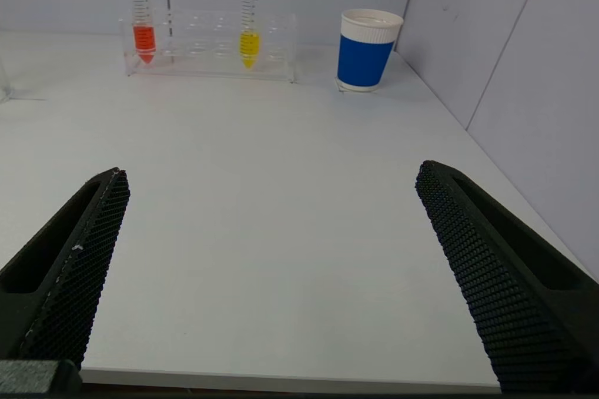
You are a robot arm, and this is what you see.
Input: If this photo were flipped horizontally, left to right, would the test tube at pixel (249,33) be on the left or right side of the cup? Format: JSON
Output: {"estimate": "right"}
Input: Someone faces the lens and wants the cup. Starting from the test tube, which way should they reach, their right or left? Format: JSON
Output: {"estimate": "left"}
